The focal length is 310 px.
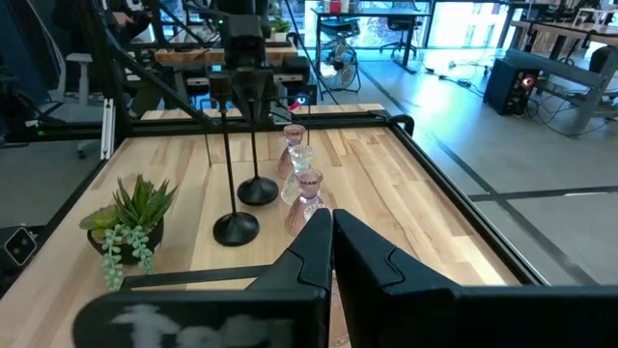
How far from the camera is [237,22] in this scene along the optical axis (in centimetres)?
41.4

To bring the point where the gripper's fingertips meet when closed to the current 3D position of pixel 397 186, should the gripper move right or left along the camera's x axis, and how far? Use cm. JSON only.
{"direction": "right", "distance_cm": 18.2}

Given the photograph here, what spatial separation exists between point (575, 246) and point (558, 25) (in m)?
2.217

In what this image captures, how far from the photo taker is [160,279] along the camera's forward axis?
444mm

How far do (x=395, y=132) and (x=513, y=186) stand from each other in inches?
69.61

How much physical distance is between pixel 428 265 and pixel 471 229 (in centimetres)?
13.0

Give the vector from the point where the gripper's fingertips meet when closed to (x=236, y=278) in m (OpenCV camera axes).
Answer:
(-0.106, 0.122, 0.316)

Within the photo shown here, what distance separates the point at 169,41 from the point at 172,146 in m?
1.395

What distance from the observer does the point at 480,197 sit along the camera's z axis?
2.059 meters

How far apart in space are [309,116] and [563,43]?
357.9 centimetres

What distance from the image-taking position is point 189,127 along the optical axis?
0.850 m

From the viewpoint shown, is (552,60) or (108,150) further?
(552,60)

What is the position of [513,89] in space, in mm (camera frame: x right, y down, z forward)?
(2049, -846, 3088)

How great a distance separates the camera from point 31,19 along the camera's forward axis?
3173 millimetres

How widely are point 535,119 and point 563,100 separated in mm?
573

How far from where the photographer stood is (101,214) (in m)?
0.449

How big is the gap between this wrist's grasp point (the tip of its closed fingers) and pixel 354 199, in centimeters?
52.2

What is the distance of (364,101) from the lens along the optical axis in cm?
348.5

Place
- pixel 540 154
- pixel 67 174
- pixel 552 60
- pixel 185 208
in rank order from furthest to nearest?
pixel 552 60 → pixel 540 154 → pixel 67 174 → pixel 185 208

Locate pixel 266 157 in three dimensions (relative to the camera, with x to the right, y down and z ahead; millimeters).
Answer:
(-94, -43, 758)

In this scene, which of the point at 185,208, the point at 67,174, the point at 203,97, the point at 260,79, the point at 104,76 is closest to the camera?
the point at 260,79

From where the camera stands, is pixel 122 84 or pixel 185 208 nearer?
pixel 185 208

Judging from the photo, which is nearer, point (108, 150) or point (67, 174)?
point (108, 150)

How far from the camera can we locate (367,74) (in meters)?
4.367

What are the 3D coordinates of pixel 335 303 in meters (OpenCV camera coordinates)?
(0.035, 0.154, 0.378)

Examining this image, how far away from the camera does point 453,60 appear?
14.735 feet

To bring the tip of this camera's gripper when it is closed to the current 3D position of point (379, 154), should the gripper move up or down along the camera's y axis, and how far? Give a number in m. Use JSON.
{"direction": "up", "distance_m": 0.070}
